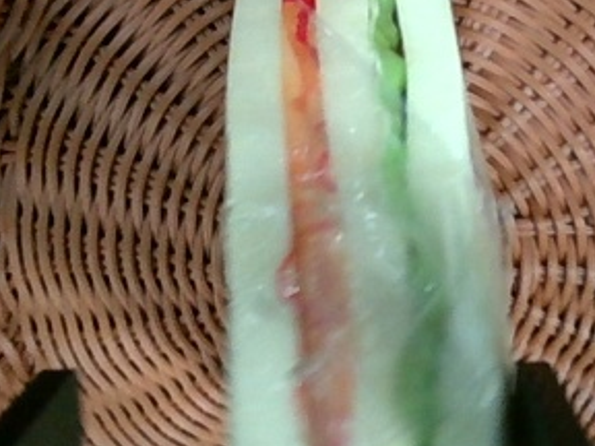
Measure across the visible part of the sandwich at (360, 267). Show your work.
Physical span ≈ 5.3 cm
Endpoints: (226, 270), (503, 265)
Span in pixels = √((503 − 226)² + (270 − 265)²) = 277 px
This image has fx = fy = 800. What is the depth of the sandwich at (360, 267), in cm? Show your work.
Distance from the camera = focal length × physical span / span in pixels = 800 × 5.3 / 277 = 15.3 cm
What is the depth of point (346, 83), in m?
0.162
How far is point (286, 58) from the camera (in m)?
0.164
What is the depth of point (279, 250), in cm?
15.2
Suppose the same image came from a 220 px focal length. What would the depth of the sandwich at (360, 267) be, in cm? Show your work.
Distance from the camera = focal length × physical span / span in pixels = 220 × 5.3 / 277 = 4.2 cm
